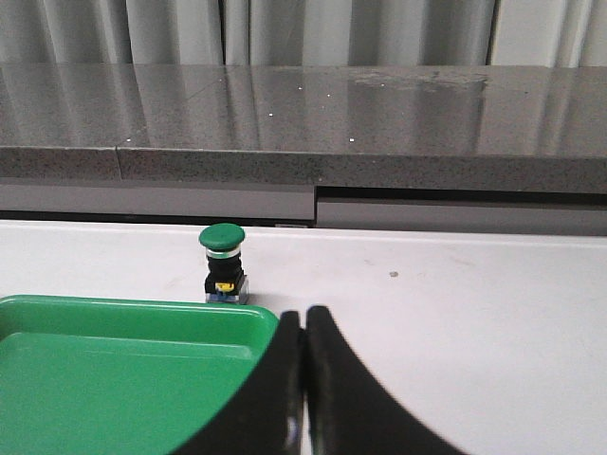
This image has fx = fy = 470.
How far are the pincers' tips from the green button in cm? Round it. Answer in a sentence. The straight-line distance between the gripper tips and the green button is 28 cm.
